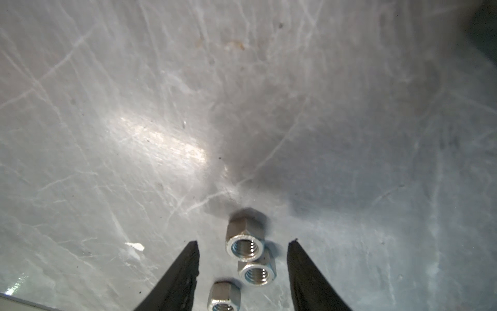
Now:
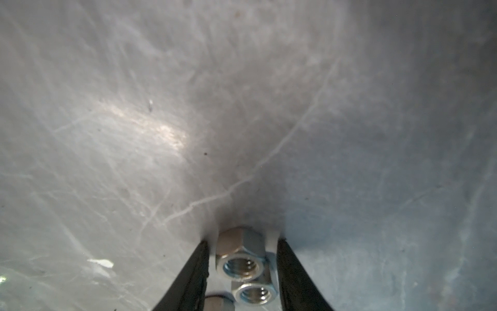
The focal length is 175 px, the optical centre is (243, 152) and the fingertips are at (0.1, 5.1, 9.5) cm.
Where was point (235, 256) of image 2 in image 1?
[241, 238]
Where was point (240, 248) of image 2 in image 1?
[244, 231]
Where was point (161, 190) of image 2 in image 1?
[187, 185]
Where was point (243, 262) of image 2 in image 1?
[247, 244]
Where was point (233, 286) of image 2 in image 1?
[239, 266]
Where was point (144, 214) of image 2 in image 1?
[172, 204]
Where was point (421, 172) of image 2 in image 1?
[384, 174]
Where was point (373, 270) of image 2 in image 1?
[360, 262]
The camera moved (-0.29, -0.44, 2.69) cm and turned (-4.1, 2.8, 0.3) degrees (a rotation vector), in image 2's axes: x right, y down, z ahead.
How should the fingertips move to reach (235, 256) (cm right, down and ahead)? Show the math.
In image 1: (241, 238)
Lens distortion: small
Corrected for the turn = (241, 238) rotated by (4.1, -2.8, -0.3) degrees = (233, 223)
Disparity in y = 223 - 256 = -33 px
Pixels from centre = 223 - 152 = 71 px
Depth = (focal length · move down - pixels from centre · move ahead) / disparity = (175 · (-0.44) - 71 · 2.69) / (-33) = (-77 - 190.99) / (-33) = -267.99 / (-33) = 8.1 cm
Right of the camera ≈ -0.4 cm
Down from the camera ≈ 4.6 cm
Offset = (right, down, depth) - fingertips = (-0.4, 4.6, 8.1) - (0.1, 5.1, 9.5) = (-0.5, -0.5, -1.4) cm
Is that point where the fingertips would close? maybe
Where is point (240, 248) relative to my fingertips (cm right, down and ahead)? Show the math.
In image 1: (244, 231)
Lens distortion: small
Corrected for the turn = (244, 231) rotated by (4.1, -2.8, -0.3) degrees = (236, 216)
Disparity in y = 216 - 248 = -32 px
Pixels from centre = 216 - 152 = 64 px
Depth = (focal length · move down - pixels from centre · move ahead) / disparity = (175 · (-0.44) - 64 · 2.69) / (-32) = (-77 - 172.16) / (-32) = -249.16 / (-32) = 7.8 cm
Right of the camera ≈ -0.2 cm
Down from the camera ≈ 4.0 cm
Offset = (right, down, depth) - fingertips = (-0.2, 4.0, 7.8) - (0.1, 5.1, 9.5) = (-0.3, -1.1, -1.7) cm
Is that point where the fingertips would close? maybe
